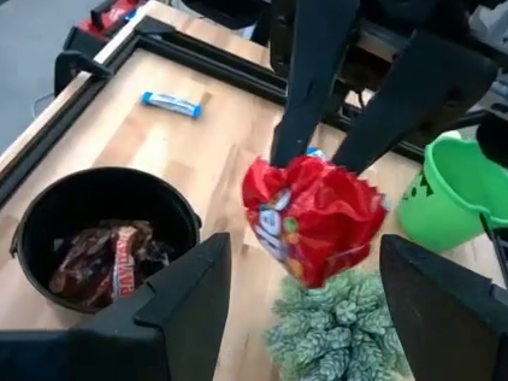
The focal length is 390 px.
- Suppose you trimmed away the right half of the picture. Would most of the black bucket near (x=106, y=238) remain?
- Yes
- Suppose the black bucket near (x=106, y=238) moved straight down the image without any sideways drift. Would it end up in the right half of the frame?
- No
